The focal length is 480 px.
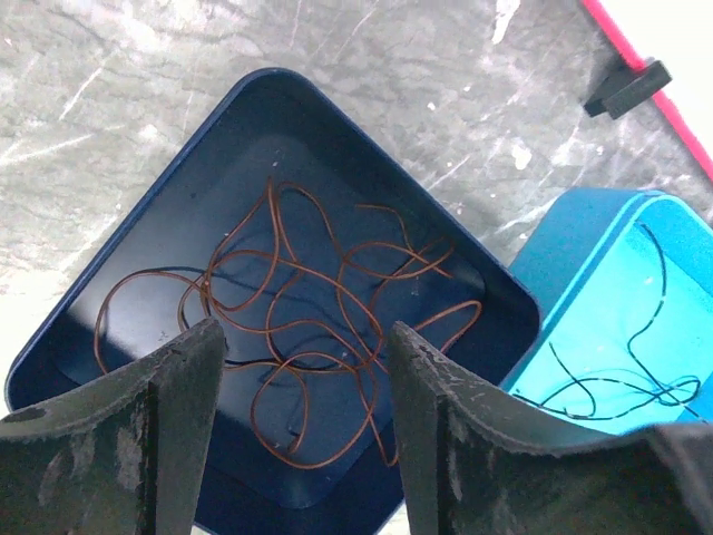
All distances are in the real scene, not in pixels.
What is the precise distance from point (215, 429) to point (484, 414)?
8.85 inches

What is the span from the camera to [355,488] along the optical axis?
0.275m

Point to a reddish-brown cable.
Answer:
(301, 323)

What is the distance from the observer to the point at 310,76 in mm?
244

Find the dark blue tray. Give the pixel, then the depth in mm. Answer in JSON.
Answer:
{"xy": [132, 268], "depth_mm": 237}

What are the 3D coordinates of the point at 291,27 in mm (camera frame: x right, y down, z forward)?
(-33, -119, 237)

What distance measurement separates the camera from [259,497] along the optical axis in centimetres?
27.8

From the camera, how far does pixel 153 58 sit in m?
0.223

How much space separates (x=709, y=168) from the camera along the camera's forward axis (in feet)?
0.941

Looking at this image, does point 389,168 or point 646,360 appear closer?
point 389,168

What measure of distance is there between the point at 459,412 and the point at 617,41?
260 millimetres

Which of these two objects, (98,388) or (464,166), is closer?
(98,388)

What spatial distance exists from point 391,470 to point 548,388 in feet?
0.407

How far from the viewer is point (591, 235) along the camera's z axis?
0.839 feet

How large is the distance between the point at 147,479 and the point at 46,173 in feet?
0.641

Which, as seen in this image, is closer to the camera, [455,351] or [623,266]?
[455,351]

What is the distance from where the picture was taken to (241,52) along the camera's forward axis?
0.233m

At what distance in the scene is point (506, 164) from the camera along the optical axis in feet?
0.931

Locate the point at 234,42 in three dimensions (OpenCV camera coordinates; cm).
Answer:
(-6.0, -11.0, 23.2)
